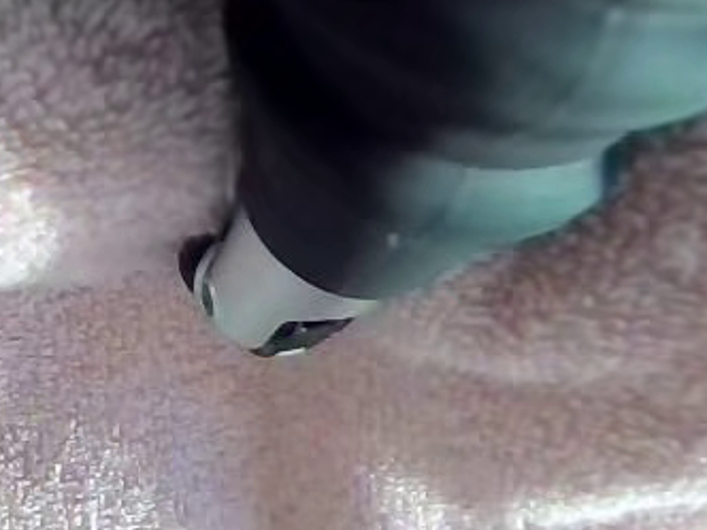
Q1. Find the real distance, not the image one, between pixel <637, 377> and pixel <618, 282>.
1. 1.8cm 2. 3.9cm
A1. 1

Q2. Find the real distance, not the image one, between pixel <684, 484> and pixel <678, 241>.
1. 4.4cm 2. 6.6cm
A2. 1

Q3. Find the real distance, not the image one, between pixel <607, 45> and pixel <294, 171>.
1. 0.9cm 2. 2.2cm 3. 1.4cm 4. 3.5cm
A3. 4

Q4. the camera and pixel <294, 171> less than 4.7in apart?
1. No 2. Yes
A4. 2

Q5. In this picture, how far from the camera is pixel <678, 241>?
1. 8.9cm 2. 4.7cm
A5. 1

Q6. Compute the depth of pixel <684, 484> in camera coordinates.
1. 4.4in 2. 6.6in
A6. 1

